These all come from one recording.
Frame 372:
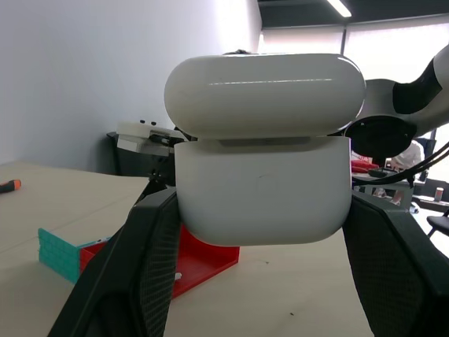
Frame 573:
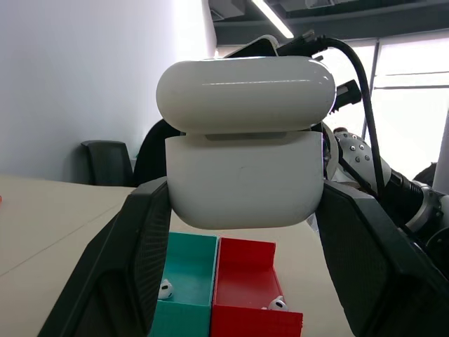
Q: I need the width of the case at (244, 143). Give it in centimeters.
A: 2.9 cm
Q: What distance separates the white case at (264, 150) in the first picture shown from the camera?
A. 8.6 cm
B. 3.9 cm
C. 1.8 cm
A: A
